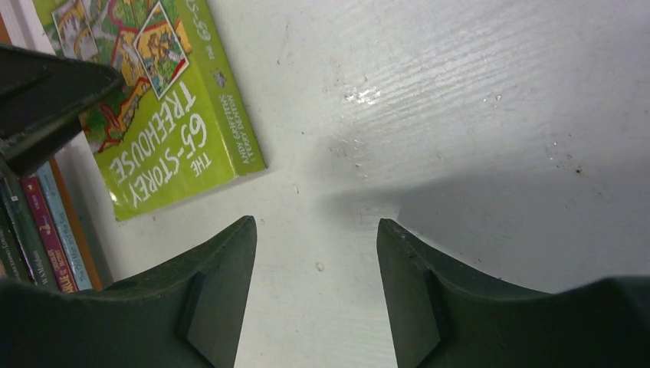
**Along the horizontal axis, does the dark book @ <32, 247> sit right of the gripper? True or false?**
False.

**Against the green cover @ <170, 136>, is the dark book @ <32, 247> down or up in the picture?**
Down.

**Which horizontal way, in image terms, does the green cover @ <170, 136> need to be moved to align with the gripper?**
Right.

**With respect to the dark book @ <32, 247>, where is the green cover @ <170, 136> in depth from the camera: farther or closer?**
Closer.

